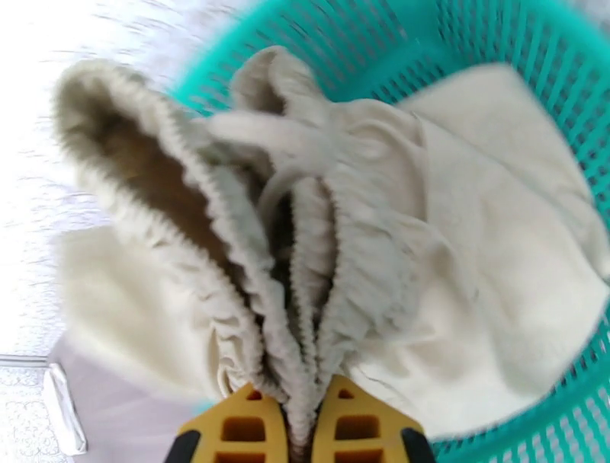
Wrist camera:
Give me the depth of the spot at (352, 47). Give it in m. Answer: about 0.208 m
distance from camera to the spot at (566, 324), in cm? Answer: about 12.0 cm
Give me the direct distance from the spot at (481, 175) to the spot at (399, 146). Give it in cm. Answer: about 4.7 cm
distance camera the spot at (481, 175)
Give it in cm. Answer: about 14.4 cm
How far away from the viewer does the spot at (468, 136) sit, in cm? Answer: about 15.2 cm
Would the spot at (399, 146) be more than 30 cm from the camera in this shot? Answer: no
